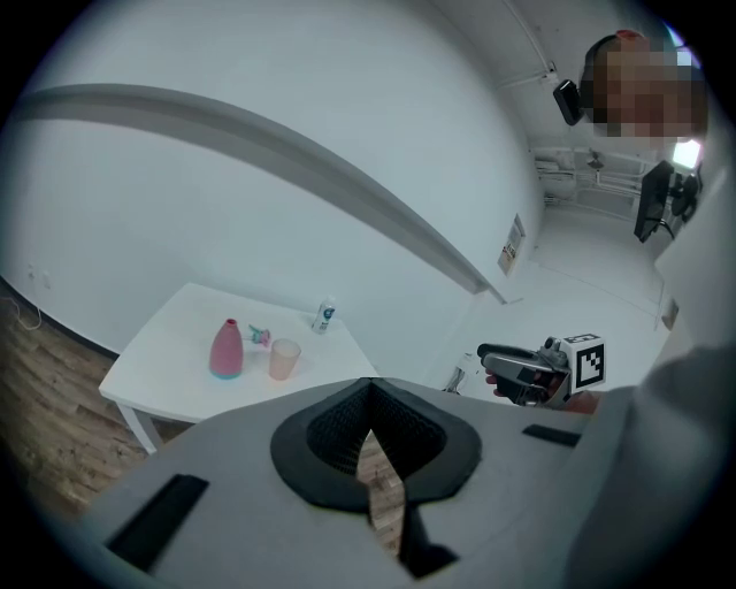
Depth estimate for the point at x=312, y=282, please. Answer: 886 millimetres or so.
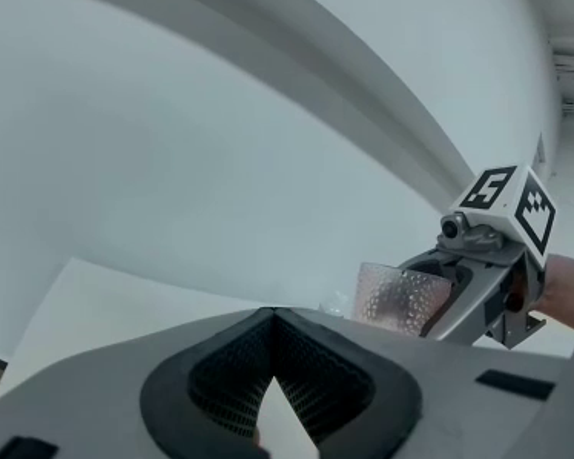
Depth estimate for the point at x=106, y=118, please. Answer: 385 millimetres or so.
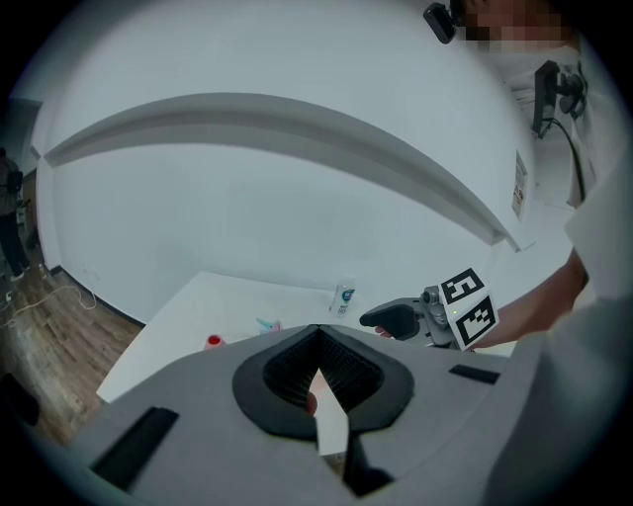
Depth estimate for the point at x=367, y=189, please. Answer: 641 millimetres or so.
